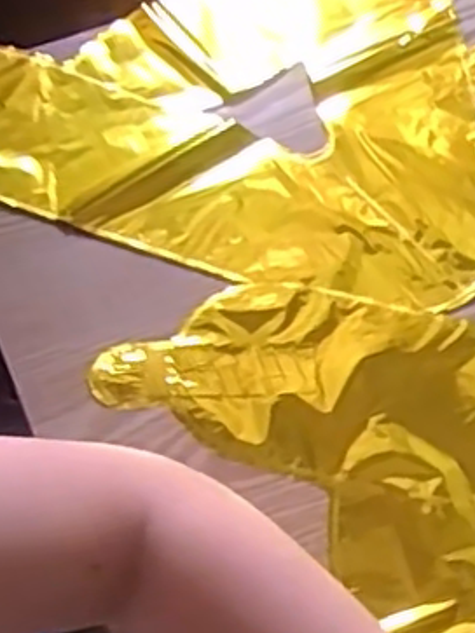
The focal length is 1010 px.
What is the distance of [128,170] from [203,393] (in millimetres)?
157

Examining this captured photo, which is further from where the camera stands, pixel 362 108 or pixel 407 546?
pixel 362 108

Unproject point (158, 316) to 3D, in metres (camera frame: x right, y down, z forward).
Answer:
(-0.042, 0.000, 0.539)

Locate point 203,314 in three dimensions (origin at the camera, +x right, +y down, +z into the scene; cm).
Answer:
(-1.8, -0.1, 54.0)

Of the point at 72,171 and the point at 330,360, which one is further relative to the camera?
the point at 72,171

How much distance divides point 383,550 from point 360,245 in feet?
0.57

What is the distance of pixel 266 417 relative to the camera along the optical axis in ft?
1.69

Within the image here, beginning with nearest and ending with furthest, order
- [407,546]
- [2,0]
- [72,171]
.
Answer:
[407,546]
[72,171]
[2,0]

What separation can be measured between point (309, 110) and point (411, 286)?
0.474 feet

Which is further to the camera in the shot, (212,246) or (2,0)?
(2,0)

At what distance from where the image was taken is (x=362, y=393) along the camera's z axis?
518mm

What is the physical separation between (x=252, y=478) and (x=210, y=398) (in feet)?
0.16

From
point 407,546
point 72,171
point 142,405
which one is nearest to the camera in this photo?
point 407,546

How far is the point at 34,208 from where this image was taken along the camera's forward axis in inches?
23.15

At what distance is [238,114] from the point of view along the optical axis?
2.050 feet

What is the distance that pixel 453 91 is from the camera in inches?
24.91

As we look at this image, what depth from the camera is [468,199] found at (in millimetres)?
577

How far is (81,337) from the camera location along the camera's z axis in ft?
1.76

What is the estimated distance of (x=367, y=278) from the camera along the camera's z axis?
54.9 centimetres

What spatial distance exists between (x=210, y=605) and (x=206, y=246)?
0.23 metres

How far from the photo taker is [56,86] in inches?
25.11

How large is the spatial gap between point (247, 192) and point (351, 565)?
229mm

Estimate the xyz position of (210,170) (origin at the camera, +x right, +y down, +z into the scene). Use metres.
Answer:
(-0.016, -0.087, 0.596)
